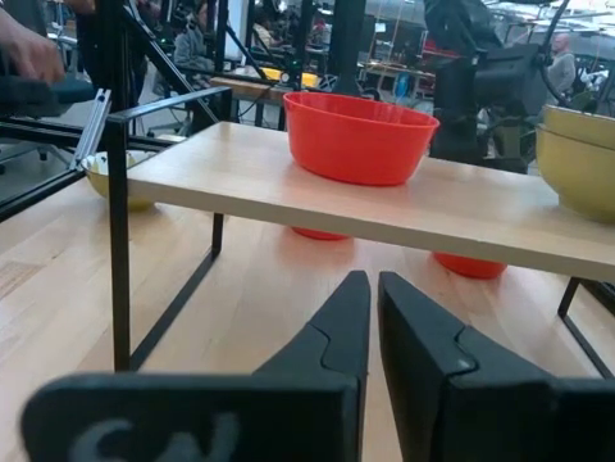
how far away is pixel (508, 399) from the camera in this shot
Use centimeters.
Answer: 4.5 centimeters
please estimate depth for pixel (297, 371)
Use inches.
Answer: 2.3 inches
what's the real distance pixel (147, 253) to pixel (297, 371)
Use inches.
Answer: 17.2 inches
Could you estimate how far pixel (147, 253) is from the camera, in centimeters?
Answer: 46.1 centimeters
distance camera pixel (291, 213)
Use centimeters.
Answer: 24.4 centimeters
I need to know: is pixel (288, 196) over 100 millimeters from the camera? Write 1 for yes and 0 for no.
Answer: 1
